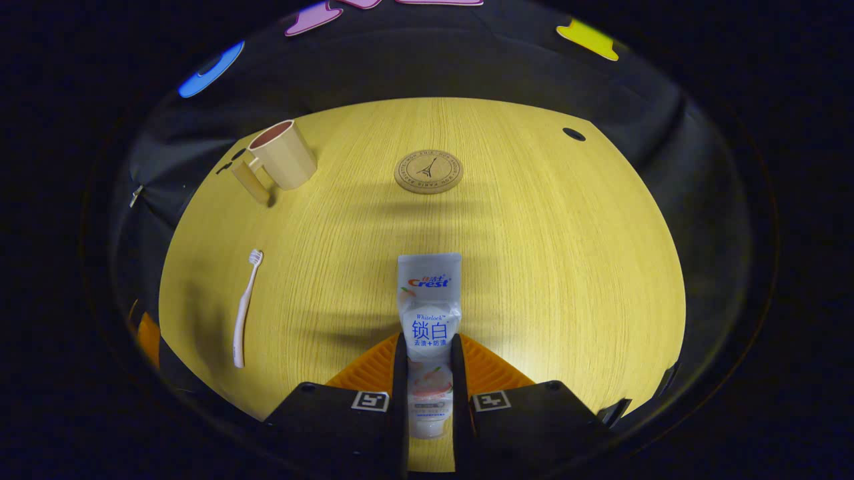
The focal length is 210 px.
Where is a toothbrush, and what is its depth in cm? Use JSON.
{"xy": [256, 255], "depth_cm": 20.8}
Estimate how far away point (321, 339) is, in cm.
17.2
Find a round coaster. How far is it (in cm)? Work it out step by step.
Pixel: (428, 171)
Edge pixels: (394, 172), (462, 172)
Span in the image = 462 − 394 = 68 px
True span ≈ 8.8 cm
Distance from the camera = focal length × true span ÷ span in the image = 210 × 8.8 ÷ 68 = 27.2 cm
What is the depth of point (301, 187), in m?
0.268
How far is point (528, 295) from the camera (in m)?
0.187
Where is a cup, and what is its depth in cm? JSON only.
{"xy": [280, 151], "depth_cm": 20.5}
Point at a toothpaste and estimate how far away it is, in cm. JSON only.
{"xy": [428, 272], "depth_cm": 13.5}
